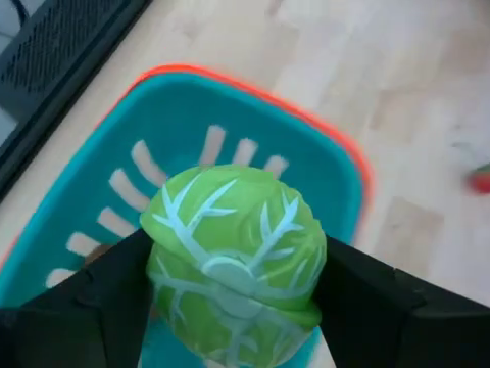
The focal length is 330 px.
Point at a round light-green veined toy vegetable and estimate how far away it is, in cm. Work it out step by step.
Pixel: (232, 226)
Edges: (147, 266), (323, 266)
Size in pixels = 323 - 147 = 176 px
Real size ≈ 4.5 cm
Depth = focal length · real size / size in pixels = 330 · 4.5 / 176 = 8.4 cm
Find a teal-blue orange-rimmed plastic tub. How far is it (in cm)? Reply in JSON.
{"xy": [191, 119], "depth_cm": 24.0}
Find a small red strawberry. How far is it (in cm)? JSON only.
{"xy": [486, 179], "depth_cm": 29.0}
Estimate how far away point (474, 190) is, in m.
0.296
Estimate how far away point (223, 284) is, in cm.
7.7
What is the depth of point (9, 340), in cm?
3.7
